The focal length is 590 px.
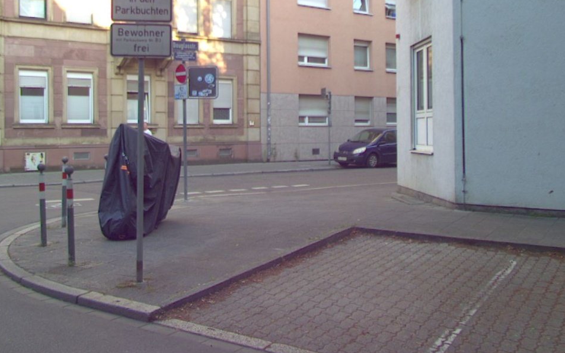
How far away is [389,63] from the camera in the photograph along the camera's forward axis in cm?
3174

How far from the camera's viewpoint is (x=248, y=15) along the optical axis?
24.9 m

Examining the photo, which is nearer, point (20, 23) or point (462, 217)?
point (462, 217)

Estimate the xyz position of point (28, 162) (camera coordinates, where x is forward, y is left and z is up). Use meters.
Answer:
(19.55, 8.66, 0.43)

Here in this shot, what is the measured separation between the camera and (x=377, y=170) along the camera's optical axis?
79.3 ft

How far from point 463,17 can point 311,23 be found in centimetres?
1804

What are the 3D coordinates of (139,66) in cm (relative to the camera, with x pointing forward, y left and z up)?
(2188, 546, 406)

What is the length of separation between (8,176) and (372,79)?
1793 centimetres

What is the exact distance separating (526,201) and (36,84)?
16434mm

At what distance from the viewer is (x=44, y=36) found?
19.8m

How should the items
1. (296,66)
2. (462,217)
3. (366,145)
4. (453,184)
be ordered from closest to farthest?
(462,217), (453,184), (366,145), (296,66)

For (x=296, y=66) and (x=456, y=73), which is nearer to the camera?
(x=456, y=73)

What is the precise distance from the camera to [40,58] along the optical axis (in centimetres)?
1973

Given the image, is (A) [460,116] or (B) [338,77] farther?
(B) [338,77]

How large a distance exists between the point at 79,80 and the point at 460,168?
15.3m

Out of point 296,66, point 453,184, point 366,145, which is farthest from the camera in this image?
point 296,66

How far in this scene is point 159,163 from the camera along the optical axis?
27.3 ft

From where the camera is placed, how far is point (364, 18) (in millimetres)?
29234

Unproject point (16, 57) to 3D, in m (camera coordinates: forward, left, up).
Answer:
(19.21, 9.05, 3.91)

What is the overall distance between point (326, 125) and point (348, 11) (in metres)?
5.56

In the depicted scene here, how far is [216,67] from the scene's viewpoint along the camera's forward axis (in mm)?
12060

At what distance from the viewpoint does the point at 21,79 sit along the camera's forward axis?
19504mm

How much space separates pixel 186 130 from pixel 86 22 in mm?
5630
